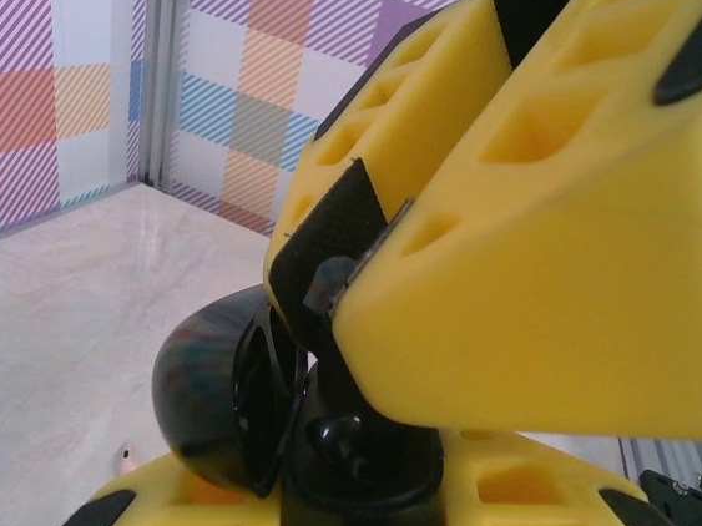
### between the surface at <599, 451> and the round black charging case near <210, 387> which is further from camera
The surface at <599, 451>.

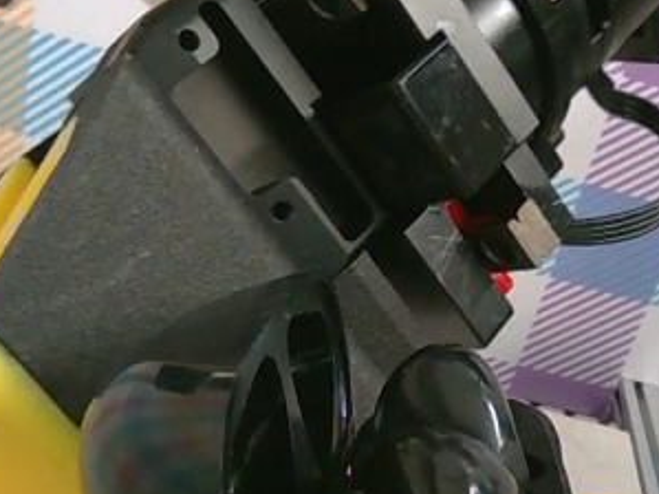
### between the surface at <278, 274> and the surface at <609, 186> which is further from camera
The surface at <609, 186>.

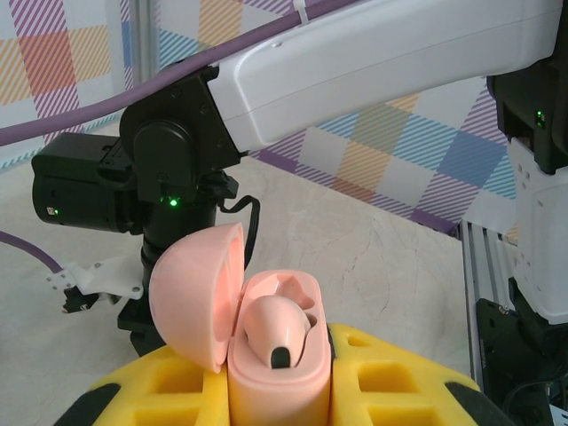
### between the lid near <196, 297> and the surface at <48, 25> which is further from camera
The surface at <48, 25>.

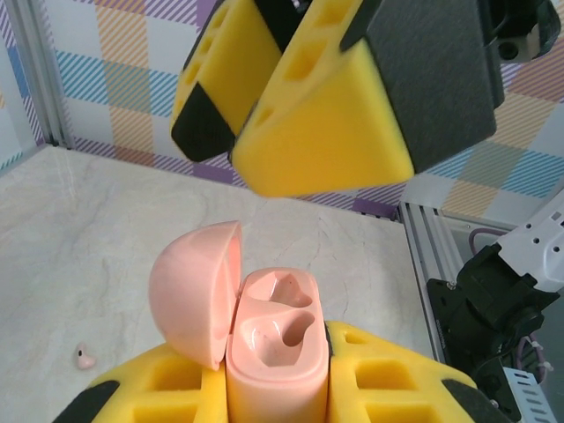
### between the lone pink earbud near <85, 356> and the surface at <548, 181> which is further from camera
The surface at <548, 181>.

